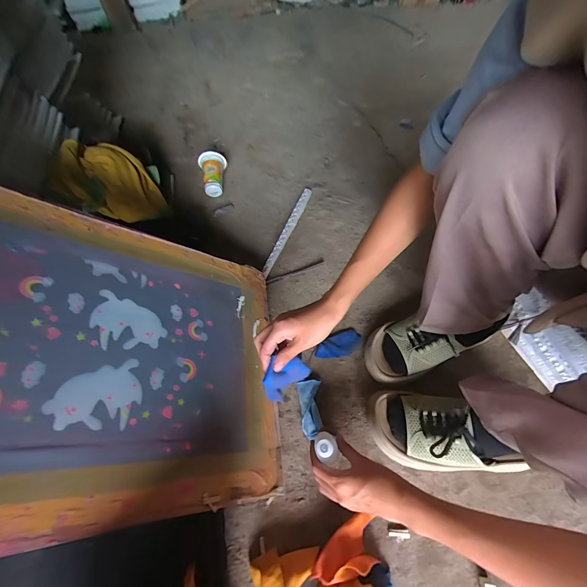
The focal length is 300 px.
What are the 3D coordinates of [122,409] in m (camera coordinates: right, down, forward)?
(-0.194, 0.132, 0.335)

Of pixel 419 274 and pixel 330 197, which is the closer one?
pixel 419 274

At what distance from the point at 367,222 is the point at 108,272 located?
1.746 feet

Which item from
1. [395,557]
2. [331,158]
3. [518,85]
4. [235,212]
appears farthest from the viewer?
[331,158]

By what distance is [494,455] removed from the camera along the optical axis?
0.41 meters

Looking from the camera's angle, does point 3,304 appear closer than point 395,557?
Yes

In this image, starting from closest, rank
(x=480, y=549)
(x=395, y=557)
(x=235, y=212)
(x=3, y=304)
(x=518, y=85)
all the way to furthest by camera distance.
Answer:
(x=518, y=85) → (x=480, y=549) → (x=3, y=304) → (x=395, y=557) → (x=235, y=212)

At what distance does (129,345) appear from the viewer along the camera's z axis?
14.62 inches

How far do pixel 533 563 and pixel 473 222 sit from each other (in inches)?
10.94

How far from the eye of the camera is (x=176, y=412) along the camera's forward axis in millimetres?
369

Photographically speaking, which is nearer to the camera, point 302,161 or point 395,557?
point 395,557

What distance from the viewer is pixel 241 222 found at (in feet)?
2.28

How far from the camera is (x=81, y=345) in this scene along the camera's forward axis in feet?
1.11

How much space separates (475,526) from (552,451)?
0.378 ft

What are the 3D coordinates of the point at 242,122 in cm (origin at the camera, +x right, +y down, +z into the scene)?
(-15.8, -52.6, 90.9)

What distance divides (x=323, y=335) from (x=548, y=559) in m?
0.26

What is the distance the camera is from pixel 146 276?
1.405 ft

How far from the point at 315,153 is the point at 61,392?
78.9cm

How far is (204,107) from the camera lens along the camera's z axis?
103.0 centimetres

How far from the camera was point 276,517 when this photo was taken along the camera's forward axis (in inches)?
16.69

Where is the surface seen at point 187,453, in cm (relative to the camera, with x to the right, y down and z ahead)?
(-12.8, 19.2, 35.6)

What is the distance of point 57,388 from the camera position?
0.31 m

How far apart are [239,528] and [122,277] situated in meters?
0.39
